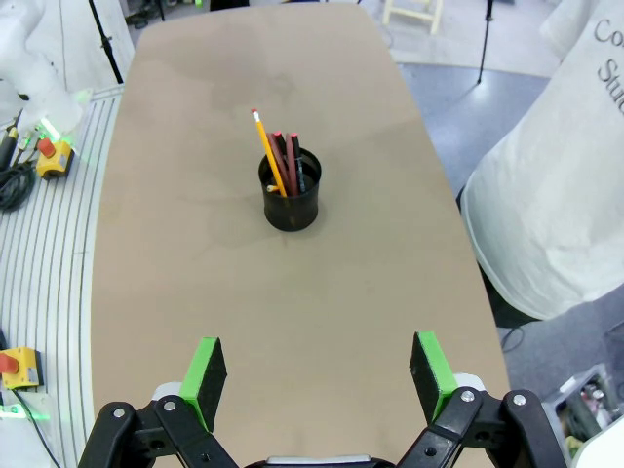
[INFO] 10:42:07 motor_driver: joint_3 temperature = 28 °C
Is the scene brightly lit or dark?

The scene is brightly lit.

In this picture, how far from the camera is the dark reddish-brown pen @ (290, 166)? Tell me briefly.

Approximately 468 millimetres.

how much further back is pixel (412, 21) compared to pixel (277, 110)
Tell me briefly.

1807 millimetres, approximately.

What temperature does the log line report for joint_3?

The log line reports 28 °C for joint_3.

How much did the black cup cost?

The photo can't tell us that.

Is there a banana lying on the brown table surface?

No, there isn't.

